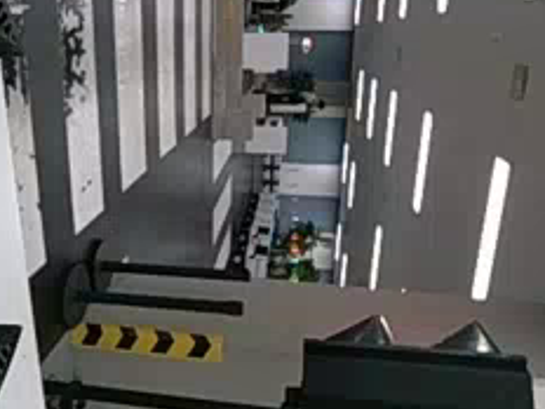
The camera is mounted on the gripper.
- whats closer to the camera point x=177, y=391 or point x=395, y=269
- Point x=177, y=391
- whats closer to the camera point x=151, y=222 or point x=456, y=29
- Point x=151, y=222
- whats closer to the camera point x=461, y=245 or point x=219, y=309
- Point x=219, y=309
